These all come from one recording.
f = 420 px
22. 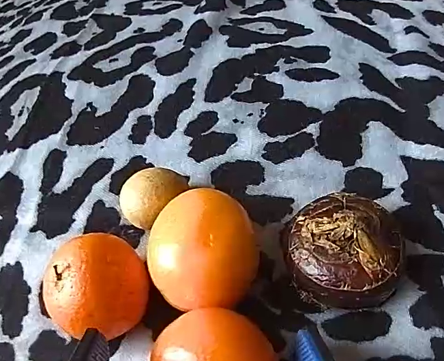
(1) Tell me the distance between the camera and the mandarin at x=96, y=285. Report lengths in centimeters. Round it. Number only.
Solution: 13
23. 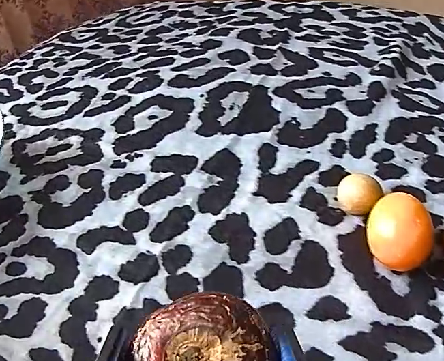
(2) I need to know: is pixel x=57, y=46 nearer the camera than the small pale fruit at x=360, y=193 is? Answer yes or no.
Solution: No.
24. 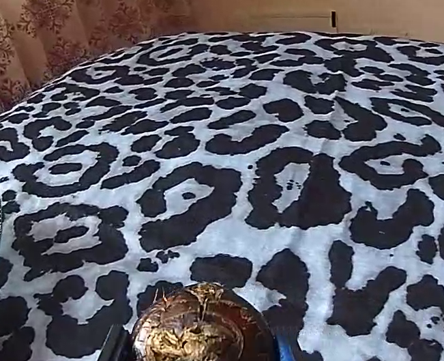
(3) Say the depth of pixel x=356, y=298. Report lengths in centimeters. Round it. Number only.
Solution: 20
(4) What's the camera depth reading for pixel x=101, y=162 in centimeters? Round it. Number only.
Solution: 33
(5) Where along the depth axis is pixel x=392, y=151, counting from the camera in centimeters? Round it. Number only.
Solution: 28
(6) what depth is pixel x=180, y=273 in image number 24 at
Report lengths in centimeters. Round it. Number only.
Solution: 23
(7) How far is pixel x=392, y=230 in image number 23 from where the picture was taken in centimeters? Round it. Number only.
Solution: 20
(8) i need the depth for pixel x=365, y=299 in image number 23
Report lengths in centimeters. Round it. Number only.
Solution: 20
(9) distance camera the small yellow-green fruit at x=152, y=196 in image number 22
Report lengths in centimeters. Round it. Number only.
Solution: 16
